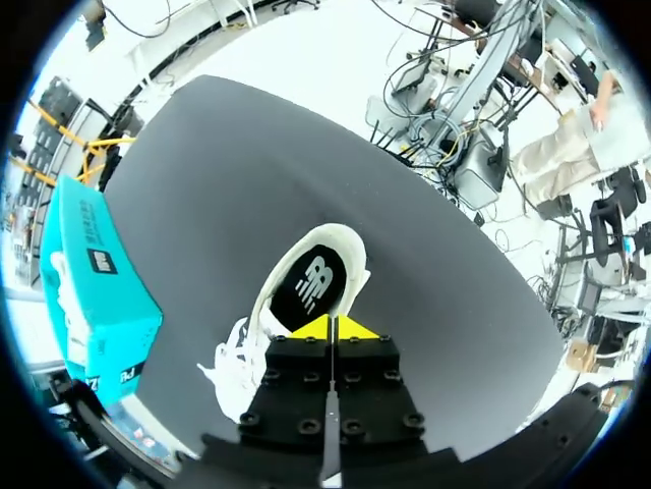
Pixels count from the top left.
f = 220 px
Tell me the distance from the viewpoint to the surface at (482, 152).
Roughly 767 mm.

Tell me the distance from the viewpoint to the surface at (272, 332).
Roughly 150 mm.

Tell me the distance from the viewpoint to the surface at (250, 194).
Roughly 281 mm.

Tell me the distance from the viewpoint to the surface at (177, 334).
Roughly 249 mm.

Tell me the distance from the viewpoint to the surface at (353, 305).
Roughly 258 mm.

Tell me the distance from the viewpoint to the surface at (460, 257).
Roughly 266 mm.

